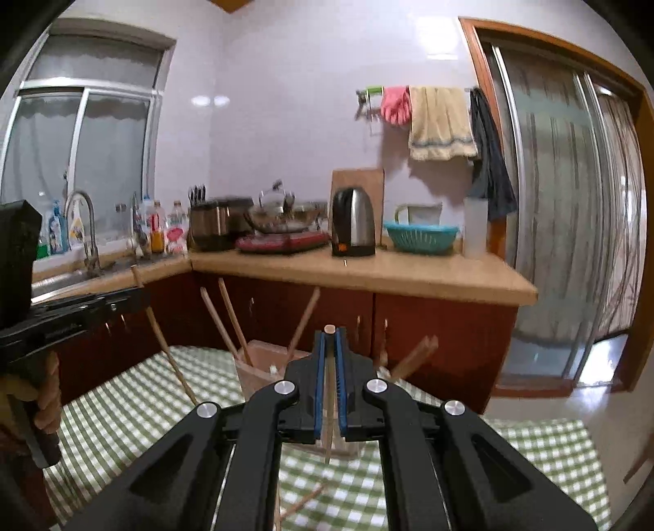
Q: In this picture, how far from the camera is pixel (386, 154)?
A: 104.1 cm.
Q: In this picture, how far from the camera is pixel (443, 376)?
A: 58.9 cm.
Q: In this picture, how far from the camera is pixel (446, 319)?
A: 55.5 cm.
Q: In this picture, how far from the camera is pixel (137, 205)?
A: 99.1 cm.
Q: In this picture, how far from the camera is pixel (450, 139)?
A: 81.9 cm.
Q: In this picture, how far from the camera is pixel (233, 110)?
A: 132.8 cm.
